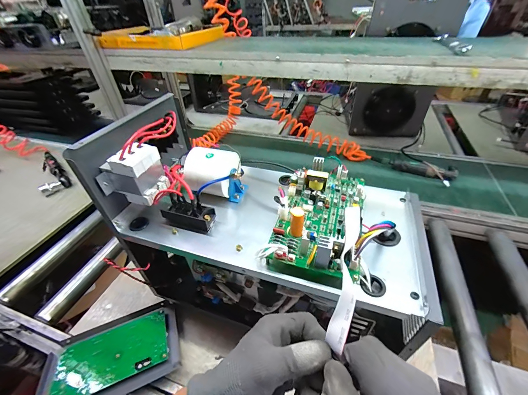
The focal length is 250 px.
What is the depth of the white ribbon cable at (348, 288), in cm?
26.2
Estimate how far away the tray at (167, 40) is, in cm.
78.9
